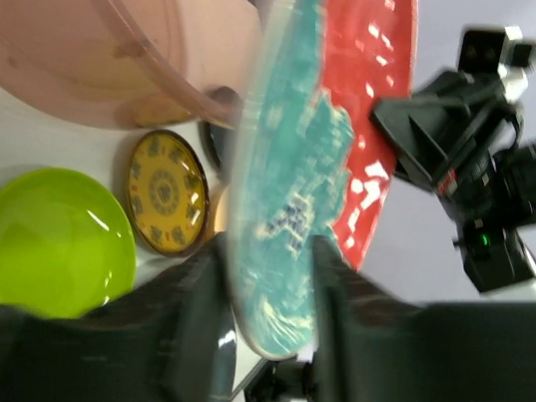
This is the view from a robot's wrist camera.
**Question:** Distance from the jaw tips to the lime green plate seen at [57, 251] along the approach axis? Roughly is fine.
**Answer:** 0.09 m

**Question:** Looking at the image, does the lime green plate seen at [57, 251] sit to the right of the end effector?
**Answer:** no

